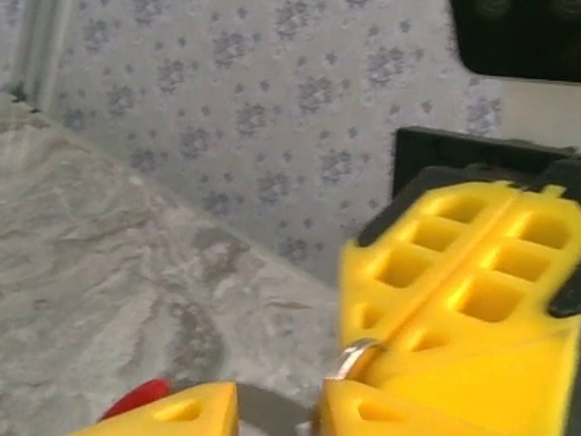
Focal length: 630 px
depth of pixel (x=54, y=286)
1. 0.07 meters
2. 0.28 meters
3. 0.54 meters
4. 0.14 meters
3
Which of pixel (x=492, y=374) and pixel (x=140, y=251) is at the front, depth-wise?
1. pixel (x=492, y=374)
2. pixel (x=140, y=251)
1
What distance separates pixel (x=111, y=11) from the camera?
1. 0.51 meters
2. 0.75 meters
2
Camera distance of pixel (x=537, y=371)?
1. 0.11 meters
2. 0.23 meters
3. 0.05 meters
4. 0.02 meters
1
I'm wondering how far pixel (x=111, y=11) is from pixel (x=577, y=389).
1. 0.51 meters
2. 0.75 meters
2
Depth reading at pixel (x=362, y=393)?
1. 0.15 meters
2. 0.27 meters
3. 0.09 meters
3
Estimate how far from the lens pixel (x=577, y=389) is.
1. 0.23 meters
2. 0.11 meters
2
